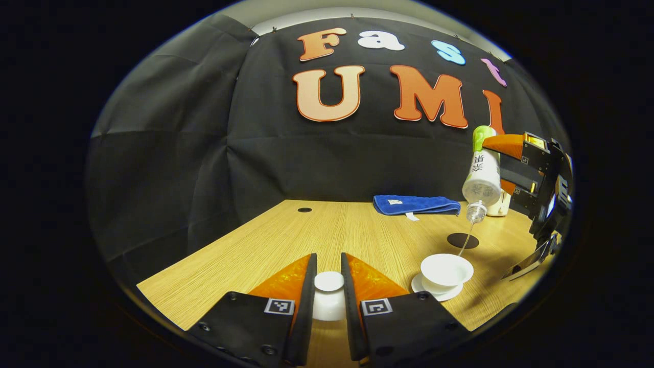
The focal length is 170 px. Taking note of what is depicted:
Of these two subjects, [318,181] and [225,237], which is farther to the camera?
[318,181]

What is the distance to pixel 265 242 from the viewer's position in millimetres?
343

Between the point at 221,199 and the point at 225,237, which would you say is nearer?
the point at 225,237

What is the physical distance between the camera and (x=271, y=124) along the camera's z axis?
61.7cm

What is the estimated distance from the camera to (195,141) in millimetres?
410

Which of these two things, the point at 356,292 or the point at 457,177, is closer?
the point at 356,292

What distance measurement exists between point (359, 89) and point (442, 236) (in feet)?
2.13

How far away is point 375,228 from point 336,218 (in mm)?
142

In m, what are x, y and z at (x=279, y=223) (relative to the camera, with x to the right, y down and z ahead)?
(-0.143, 0.124, 0.468)

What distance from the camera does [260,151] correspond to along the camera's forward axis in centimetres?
63.5

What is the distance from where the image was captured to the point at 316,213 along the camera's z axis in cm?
57.5

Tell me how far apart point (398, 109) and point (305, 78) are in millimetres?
414

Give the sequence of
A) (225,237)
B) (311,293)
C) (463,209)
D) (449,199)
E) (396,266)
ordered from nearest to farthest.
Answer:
(311,293)
(396,266)
(225,237)
(463,209)
(449,199)

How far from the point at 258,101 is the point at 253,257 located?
0.67 meters

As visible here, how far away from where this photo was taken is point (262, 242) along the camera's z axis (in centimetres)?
33.9

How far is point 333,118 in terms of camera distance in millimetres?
592

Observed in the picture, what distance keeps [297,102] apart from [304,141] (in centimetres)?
19.9

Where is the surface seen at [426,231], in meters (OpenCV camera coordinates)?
(0.280, 0.142, 0.386)

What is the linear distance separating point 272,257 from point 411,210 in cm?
48.9

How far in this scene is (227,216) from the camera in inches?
23.60

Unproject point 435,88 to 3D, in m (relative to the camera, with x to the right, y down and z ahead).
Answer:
(0.445, -0.465, 0.440)

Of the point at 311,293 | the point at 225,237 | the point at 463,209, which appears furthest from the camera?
the point at 463,209

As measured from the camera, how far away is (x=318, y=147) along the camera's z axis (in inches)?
25.18
